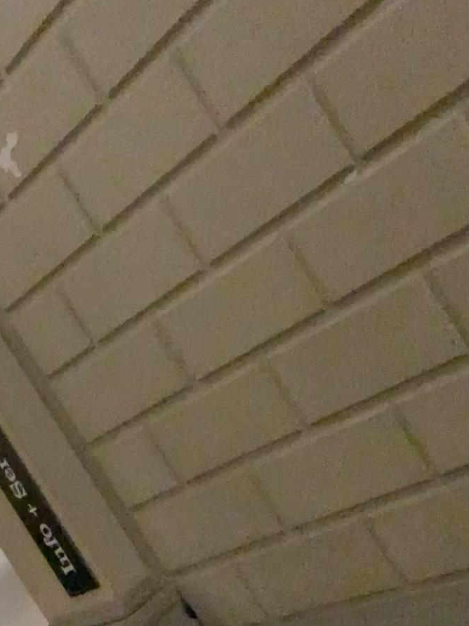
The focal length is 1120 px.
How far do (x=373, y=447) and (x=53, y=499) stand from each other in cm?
139

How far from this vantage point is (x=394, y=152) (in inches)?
107

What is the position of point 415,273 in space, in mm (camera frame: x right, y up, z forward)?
(454, 97, 2829)

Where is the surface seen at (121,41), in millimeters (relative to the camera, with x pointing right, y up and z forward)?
(-313, 744, 3132)

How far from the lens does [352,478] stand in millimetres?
3235

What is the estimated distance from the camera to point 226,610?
383cm

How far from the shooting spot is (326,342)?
3099mm

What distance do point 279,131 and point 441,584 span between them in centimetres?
136

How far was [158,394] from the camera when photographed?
3617mm

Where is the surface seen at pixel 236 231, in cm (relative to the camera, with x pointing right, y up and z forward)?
(1, 23, 314)

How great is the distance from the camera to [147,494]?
3.85 m

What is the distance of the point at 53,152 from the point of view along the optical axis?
137 inches

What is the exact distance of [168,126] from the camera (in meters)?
3.14

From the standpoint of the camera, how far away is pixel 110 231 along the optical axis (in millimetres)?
3460
